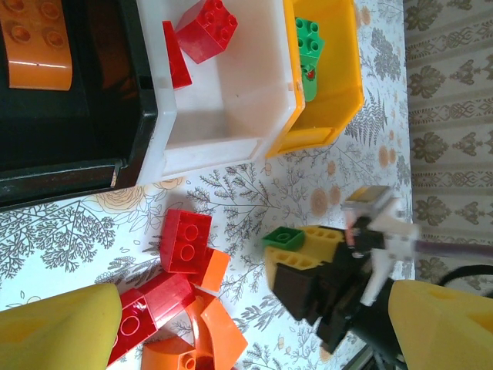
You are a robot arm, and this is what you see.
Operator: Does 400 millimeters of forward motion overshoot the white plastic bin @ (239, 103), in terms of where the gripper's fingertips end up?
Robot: yes
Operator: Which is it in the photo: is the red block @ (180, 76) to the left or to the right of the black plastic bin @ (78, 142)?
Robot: right
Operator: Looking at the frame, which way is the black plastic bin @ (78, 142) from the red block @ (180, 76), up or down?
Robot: down
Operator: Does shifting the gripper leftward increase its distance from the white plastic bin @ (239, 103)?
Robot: no
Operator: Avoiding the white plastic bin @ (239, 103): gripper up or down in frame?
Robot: down
